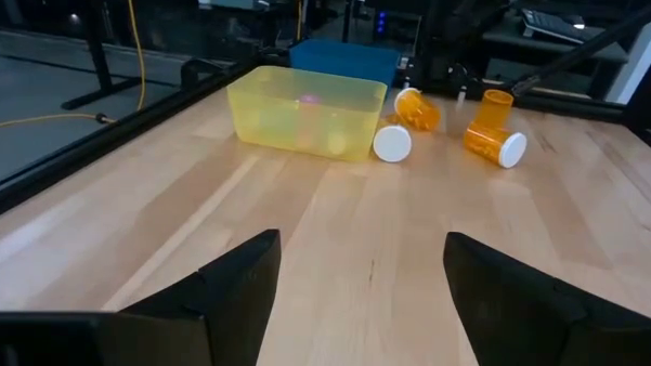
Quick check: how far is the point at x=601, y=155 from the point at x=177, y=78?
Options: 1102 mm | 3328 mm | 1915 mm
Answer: 3328 mm
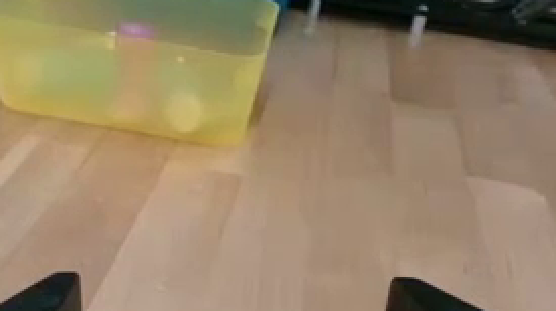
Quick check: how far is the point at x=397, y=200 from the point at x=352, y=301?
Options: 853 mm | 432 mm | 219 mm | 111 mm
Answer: 111 mm
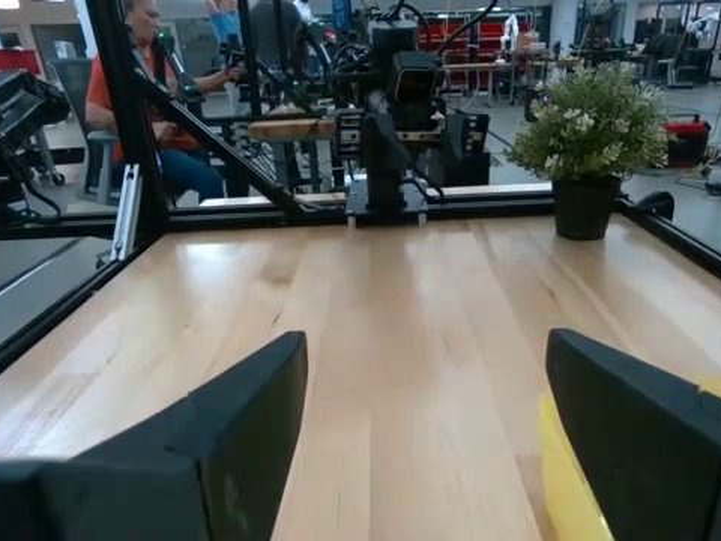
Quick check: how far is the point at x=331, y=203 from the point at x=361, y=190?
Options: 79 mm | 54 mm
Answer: 54 mm
